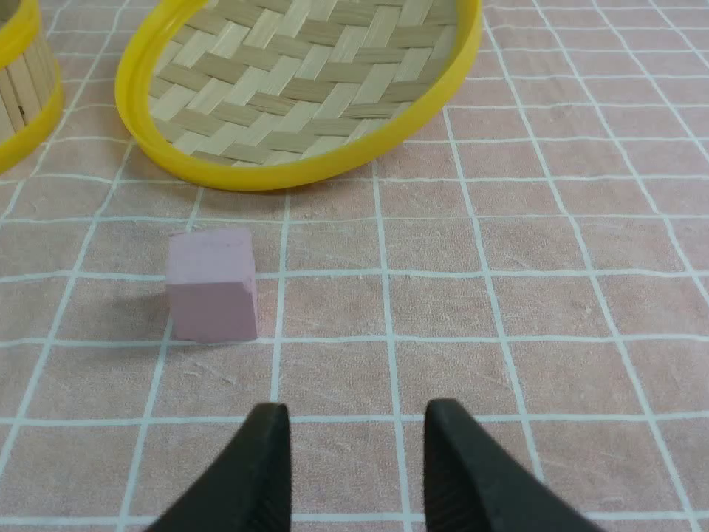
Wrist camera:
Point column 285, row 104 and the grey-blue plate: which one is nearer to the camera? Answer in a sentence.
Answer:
I can't find the grey-blue plate in this picture.
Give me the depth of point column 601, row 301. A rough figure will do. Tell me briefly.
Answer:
Around 30 centimeters.
